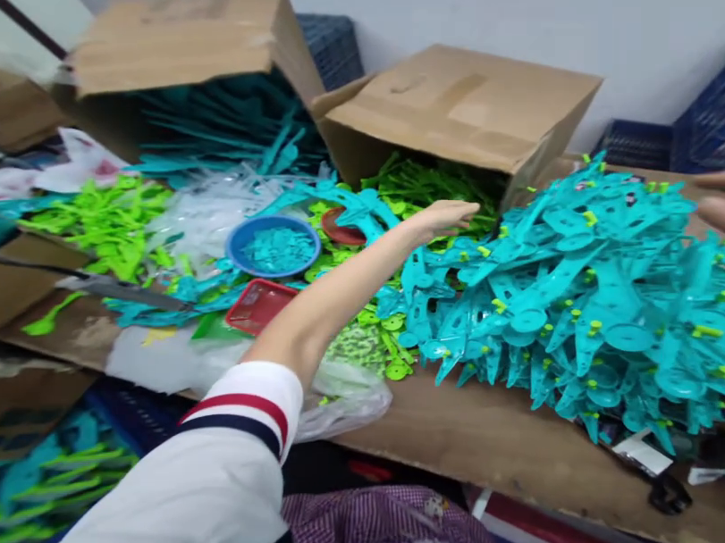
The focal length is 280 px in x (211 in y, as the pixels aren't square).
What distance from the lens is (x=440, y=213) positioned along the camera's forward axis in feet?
1.20

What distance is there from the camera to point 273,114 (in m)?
0.96

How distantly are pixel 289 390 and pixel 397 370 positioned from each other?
0.42 meters

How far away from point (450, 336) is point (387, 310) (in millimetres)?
172

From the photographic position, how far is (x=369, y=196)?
71.2 cm

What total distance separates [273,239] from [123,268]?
452 millimetres

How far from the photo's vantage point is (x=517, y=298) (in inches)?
13.28

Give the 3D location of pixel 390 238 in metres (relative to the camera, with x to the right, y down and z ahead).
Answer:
(0.036, -0.052, 0.343)

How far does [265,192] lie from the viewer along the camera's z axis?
86.9 centimetres

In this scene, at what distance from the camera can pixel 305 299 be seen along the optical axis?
0.988 ft

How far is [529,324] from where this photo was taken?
0.29m

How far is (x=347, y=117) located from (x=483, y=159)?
0.30 meters

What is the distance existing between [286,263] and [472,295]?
455mm

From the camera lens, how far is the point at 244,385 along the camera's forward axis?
226 mm

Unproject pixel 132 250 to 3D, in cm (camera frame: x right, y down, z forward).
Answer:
(-59.7, -6.9, 92.9)

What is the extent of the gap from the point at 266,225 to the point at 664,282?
80.4 centimetres

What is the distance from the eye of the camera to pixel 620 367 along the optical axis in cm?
32.3

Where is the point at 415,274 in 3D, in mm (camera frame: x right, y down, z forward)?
(119, 8, 614)
